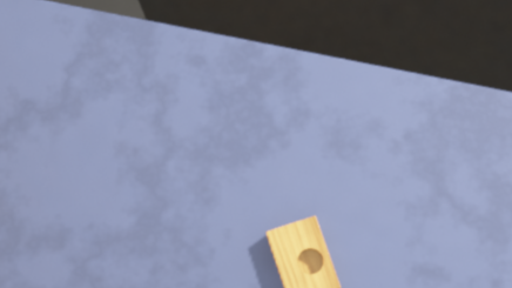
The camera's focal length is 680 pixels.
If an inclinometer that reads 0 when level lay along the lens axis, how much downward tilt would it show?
72 deg
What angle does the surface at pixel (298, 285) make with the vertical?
90 deg
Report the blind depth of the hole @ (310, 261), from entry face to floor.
10 millimeters
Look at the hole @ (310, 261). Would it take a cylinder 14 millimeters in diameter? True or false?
True
